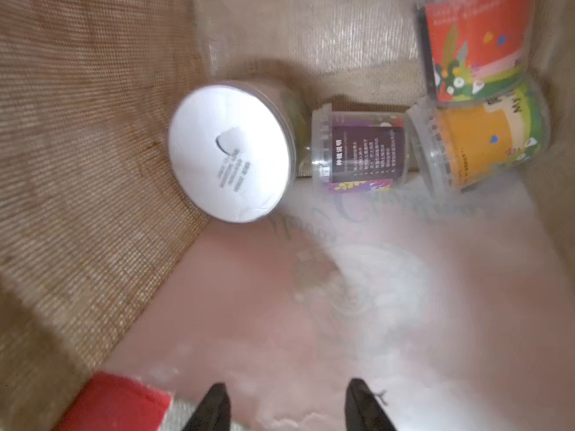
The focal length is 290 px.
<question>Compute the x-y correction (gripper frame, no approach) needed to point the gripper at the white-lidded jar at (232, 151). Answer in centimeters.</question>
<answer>left by 3 cm, then up by 5 cm</answer>
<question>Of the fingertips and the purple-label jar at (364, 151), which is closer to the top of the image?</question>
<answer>the purple-label jar at (364, 151)</answer>
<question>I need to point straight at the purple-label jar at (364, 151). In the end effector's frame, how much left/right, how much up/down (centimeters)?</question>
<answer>right by 5 cm, then up by 4 cm</answer>
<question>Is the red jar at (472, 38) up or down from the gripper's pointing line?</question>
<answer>up</answer>
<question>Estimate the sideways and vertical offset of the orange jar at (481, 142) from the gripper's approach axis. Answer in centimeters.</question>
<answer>right by 12 cm, then up by 5 cm</answer>
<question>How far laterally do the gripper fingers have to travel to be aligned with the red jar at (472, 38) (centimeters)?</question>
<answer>right by 10 cm</answer>
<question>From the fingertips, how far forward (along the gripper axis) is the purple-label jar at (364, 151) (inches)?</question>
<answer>5 in</answer>
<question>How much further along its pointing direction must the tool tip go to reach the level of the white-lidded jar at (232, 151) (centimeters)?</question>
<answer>12 cm</answer>
